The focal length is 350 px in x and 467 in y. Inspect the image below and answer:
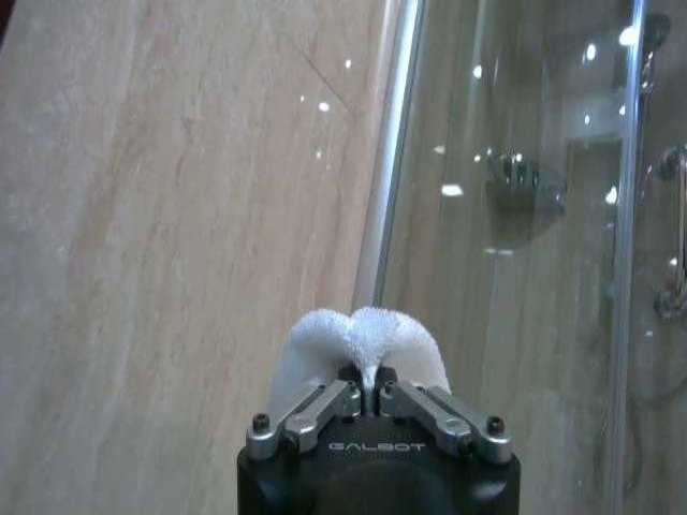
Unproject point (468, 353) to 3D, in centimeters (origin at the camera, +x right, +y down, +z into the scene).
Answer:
(18.3, 10.8, 53.9)

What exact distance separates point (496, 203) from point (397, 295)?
7.94 inches

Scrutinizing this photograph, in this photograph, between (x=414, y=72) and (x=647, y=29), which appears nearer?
(x=647, y=29)

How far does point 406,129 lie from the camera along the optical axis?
69.6cm

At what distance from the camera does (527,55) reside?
1.956ft

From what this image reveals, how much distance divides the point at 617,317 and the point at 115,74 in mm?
613

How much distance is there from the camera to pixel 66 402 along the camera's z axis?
12.40 inches

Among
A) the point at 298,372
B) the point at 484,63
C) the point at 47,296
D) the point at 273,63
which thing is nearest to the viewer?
the point at 298,372

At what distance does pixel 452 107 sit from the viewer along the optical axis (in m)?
0.657

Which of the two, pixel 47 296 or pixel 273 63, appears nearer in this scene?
pixel 47 296

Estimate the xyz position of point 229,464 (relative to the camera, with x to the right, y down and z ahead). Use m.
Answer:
(-0.156, 0.198, 0.449)

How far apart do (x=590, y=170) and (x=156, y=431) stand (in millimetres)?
619

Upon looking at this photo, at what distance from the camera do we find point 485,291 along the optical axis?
546 mm

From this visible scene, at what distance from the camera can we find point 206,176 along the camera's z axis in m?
0.414

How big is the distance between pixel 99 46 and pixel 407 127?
0.513 metres

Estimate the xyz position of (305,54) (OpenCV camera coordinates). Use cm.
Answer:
(-6.8, -23.6, 53.2)

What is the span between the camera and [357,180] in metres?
0.642

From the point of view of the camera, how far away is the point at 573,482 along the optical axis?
0.432m

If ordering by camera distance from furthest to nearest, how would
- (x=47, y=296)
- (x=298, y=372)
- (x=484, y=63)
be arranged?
(x=484, y=63) > (x=47, y=296) > (x=298, y=372)

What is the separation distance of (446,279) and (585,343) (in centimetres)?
20.5

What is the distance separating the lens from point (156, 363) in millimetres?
376

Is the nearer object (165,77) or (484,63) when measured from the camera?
(165,77)

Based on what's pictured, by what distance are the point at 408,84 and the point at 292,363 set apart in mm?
611
